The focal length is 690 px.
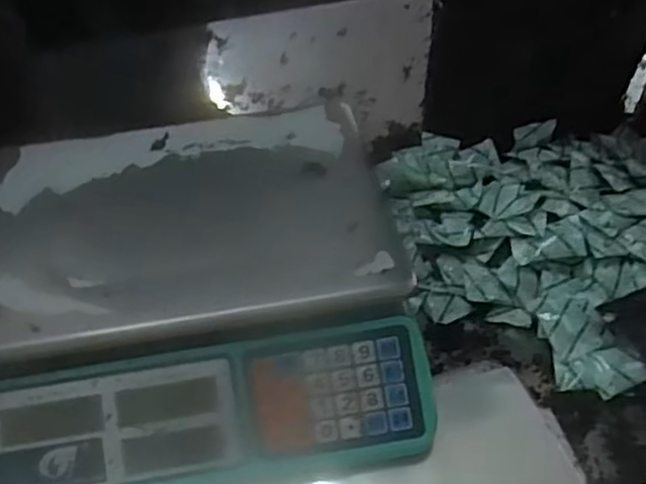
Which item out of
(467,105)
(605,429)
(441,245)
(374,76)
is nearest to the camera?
(605,429)

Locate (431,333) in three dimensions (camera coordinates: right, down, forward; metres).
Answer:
(0.093, 0.079, 0.600)

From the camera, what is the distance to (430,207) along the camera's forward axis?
2.147 ft

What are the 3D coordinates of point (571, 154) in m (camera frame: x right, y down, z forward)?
(0.231, -0.081, 0.669)

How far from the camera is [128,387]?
1.574ft

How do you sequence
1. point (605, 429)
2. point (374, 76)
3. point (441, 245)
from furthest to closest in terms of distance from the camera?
point (374, 76), point (441, 245), point (605, 429)

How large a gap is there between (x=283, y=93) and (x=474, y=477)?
1.678ft

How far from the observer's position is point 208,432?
1.598 feet

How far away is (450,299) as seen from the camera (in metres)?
0.61

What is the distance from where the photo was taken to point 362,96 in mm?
835

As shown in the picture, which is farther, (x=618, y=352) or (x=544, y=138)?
(x=544, y=138)

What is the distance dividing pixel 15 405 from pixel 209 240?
0.18 m

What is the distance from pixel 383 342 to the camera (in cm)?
50.0

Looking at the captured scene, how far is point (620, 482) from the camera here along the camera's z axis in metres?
0.51

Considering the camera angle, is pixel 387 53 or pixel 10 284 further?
pixel 387 53

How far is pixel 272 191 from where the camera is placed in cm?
56.9

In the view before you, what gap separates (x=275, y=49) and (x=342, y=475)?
0.59 m

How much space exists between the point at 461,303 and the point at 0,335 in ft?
1.22

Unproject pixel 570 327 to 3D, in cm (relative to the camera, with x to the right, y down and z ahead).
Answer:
(20.3, 7.1, 58.2)

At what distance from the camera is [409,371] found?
1.639 feet

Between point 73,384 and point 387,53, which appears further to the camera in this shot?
point 387,53

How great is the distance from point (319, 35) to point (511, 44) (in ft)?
1.13

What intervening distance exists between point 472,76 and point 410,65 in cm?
20.6
